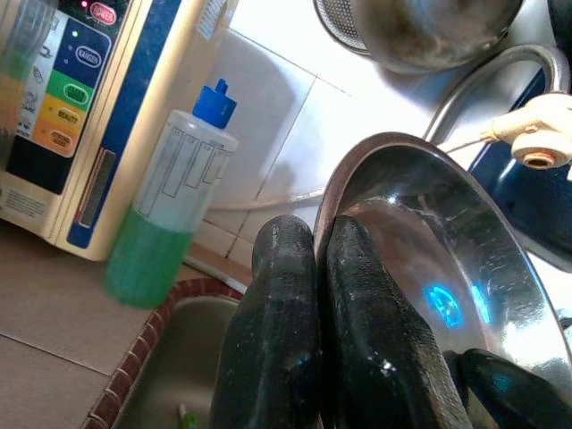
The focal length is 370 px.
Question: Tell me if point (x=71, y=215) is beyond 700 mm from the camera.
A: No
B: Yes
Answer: A: No

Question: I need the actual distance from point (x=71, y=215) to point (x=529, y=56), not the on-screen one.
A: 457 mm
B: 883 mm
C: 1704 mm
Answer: A: 457 mm

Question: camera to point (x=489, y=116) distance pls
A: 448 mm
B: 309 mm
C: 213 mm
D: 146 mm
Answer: A: 448 mm

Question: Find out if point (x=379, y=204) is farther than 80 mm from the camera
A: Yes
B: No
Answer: A: Yes

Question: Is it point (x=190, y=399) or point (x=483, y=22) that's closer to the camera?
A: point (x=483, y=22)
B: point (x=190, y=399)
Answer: A: point (x=483, y=22)

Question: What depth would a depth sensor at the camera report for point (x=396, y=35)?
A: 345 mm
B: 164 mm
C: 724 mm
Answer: A: 345 mm

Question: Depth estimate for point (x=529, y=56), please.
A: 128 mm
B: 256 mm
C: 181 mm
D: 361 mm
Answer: D: 361 mm

